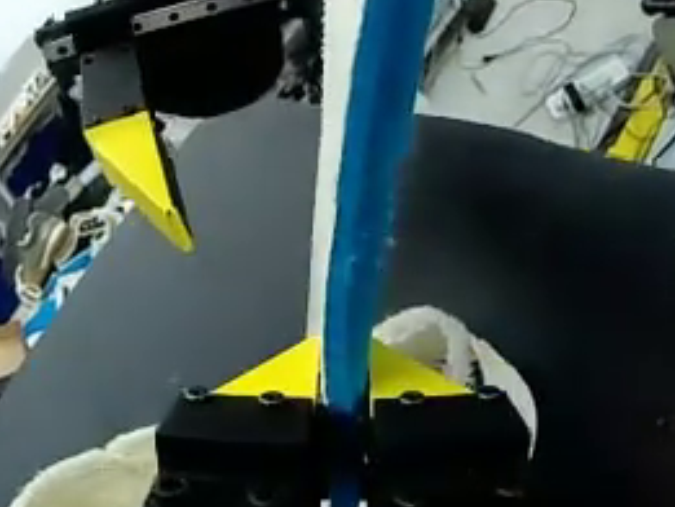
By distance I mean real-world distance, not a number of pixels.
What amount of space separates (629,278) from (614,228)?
2.6 cm

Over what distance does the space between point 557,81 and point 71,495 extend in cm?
148.9

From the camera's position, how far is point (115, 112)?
162 mm

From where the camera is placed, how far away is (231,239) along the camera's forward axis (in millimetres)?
421

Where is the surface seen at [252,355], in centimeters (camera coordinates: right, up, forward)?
(-5.1, -6.3, 32.8)

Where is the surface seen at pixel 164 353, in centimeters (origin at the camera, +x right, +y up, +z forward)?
(-13.0, -7.9, 39.9)

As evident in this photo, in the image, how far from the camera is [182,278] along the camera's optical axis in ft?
1.453

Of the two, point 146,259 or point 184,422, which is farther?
point 146,259

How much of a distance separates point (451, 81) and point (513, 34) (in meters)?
0.257

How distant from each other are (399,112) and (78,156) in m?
4.191

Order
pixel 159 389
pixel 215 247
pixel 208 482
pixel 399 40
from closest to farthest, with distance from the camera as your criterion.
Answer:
pixel 399 40 < pixel 208 482 < pixel 159 389 < pixel 215 247

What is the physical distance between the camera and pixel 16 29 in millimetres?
3650

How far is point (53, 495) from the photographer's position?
0.134m

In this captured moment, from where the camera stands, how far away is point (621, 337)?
0.189 metres

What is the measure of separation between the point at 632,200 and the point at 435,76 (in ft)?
5.359

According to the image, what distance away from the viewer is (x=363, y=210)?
7.0 cm

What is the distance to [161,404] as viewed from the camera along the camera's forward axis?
363mm

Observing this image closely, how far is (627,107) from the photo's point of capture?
111.8 centimetres

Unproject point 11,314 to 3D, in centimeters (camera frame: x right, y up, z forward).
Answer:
(-245.5, -57.3, 363.8)

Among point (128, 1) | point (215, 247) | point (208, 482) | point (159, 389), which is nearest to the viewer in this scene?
point (208, 482)

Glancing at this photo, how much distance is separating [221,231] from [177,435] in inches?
14.59

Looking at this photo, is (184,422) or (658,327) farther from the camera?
(658,327)

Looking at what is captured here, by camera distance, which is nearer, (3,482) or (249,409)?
(249,409)
